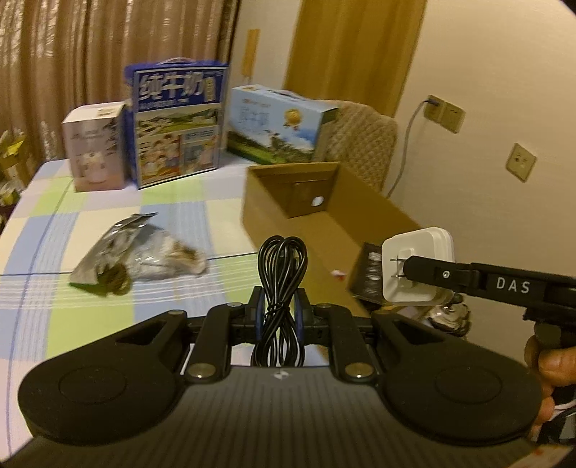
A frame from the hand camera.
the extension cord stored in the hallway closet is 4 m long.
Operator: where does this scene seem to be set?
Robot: it looks like an indoor room with a cloth-covered table by a wall and curtains.
Operator: Can you tell how far the open cardboard box located at [324, 216] is from the camera, in cm?
Robot: About 61.6 centimetres.
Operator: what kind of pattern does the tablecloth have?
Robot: pastel checks or plaid
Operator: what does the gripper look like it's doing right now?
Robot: it seems to be putting things into an open cardboard box or taking them out.
Operator: how much farther is the spot located at [95, 144] compared to the silver foil bag located at [112, 248]
(in cm)
Robot: About 8.5 centimetres.
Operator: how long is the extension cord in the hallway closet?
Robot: the extension cord is 4 m long.
